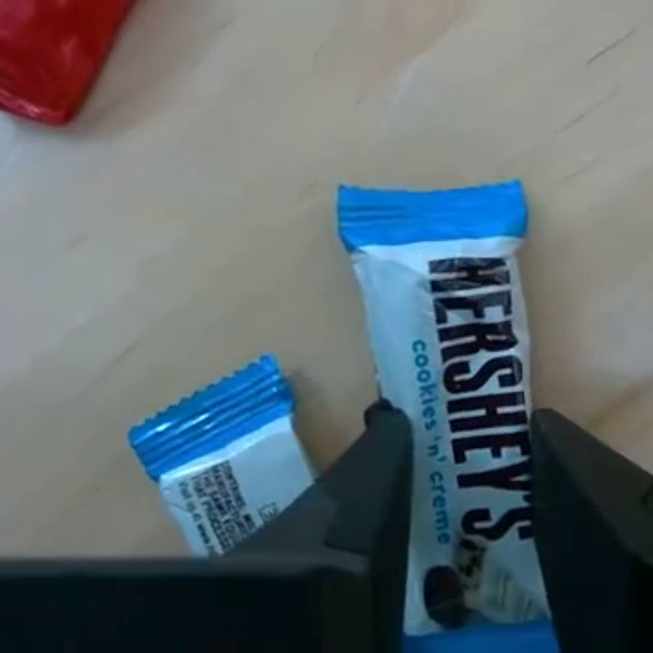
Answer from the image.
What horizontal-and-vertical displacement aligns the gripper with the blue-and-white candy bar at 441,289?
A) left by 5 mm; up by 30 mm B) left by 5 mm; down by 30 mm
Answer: A)
